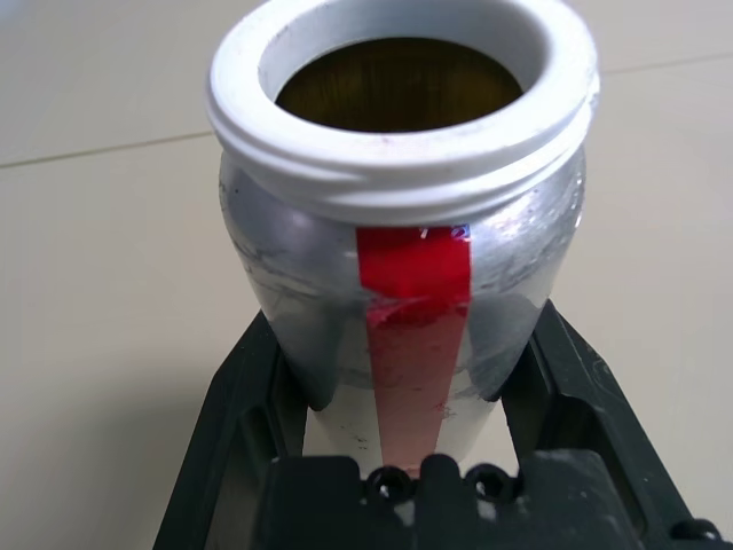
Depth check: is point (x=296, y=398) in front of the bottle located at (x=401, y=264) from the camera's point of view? No
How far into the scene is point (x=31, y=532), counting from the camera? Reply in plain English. It's about 16.2 cm away.
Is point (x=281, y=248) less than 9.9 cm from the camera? Yes
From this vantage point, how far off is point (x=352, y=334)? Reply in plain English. Maybe 6.3 cm.
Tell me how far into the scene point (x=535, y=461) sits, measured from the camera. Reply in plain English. That's 6.2 cm.
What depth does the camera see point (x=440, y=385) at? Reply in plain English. The camera is 7.4 cm from point (x=440, y=385).
